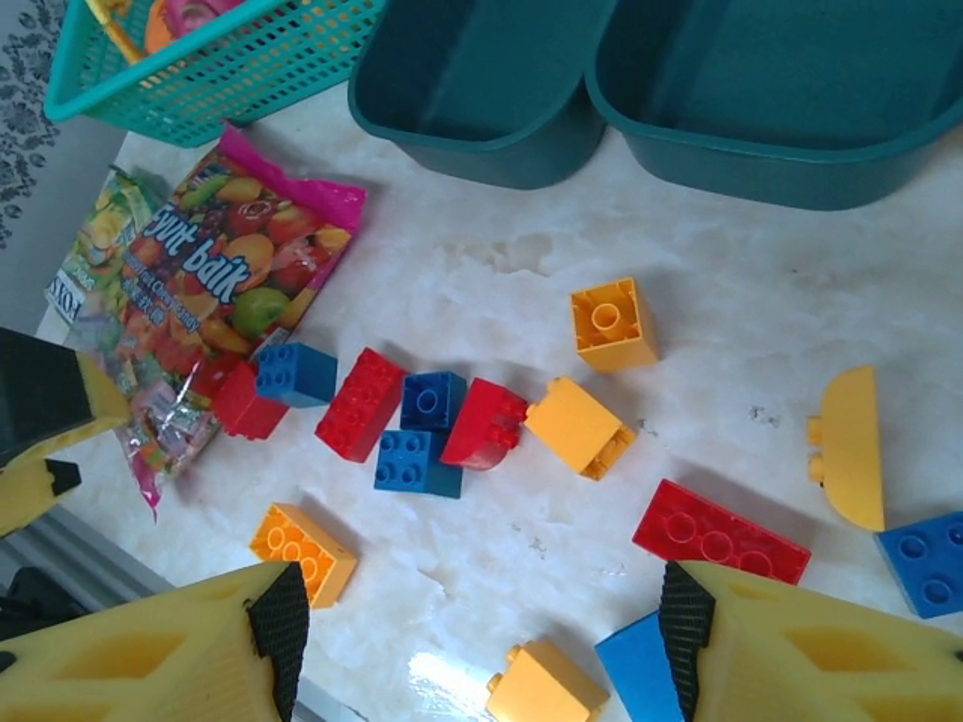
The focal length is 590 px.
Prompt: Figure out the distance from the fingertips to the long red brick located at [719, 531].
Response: approx. 19 centimetres

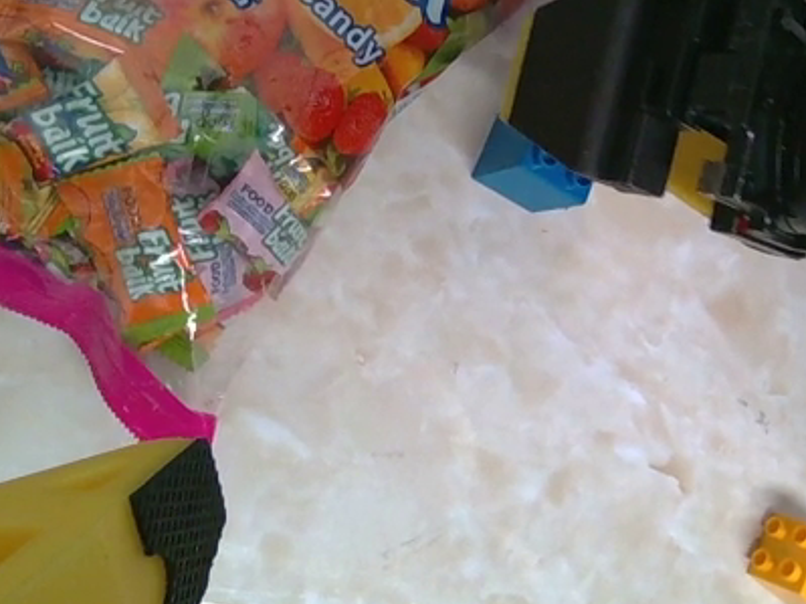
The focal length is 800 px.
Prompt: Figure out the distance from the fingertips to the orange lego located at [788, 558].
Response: approx. 32 centimetres

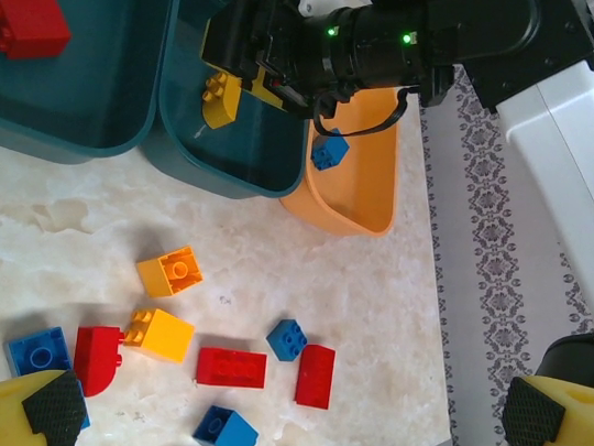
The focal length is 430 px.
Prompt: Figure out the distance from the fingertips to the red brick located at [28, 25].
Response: approx. 33 centimetres

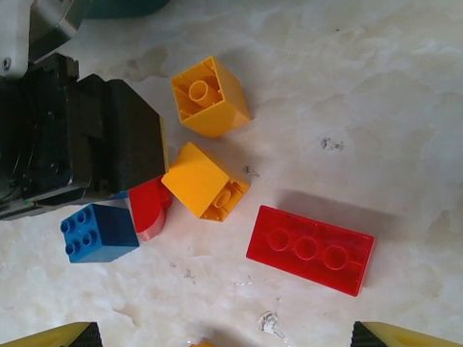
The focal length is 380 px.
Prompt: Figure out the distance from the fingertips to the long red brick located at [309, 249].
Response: approx. 12 centimetres

